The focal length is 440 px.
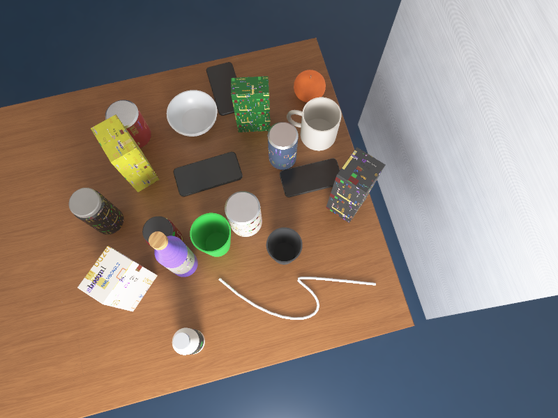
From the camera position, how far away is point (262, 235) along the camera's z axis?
3.318 ft

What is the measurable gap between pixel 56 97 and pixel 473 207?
105.7 cm

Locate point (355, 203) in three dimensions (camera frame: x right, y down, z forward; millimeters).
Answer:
(154, -12, 893)

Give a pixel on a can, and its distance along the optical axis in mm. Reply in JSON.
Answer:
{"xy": [130, 120], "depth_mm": 976}

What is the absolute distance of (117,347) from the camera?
0.939 metres

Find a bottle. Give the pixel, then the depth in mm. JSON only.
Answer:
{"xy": [174, 254], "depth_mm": 830}

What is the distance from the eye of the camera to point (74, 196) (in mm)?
887

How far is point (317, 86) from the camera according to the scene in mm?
1053

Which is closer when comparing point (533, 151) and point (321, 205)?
point (533, 151)

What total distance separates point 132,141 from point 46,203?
314mm

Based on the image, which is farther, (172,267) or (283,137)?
(283,137)

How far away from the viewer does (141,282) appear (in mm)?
914

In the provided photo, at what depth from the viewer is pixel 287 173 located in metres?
1.048

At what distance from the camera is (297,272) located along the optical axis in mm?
986

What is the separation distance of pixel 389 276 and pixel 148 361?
21.58 inches

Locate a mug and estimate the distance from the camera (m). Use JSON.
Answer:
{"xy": [318, 120], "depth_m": 1.094}

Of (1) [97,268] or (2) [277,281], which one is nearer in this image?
(1) [97,268]

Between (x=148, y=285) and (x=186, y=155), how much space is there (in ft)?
1.052

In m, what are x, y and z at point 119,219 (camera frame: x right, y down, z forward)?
(-0.356, 0.023, 0.990)

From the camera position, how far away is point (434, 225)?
1282 millimetres
